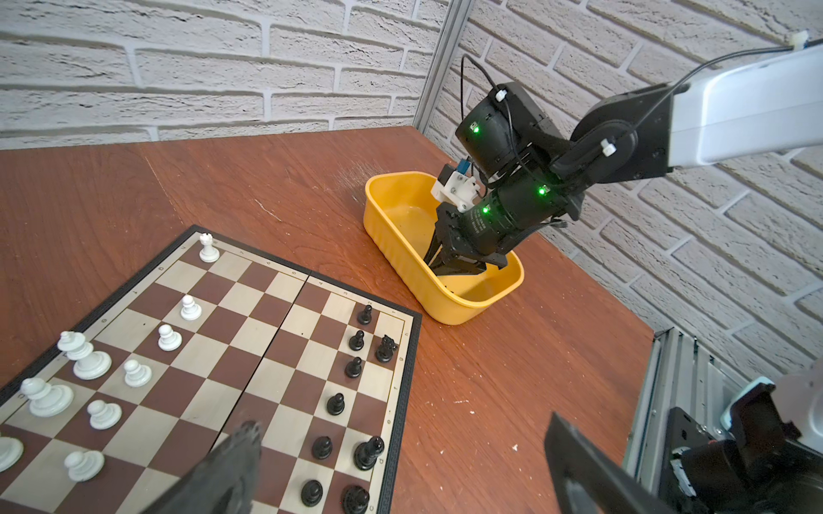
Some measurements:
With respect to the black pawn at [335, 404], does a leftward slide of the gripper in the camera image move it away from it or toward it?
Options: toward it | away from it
toward it
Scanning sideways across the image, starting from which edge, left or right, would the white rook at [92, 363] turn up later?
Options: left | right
right
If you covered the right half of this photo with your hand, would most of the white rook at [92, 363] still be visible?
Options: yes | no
yes
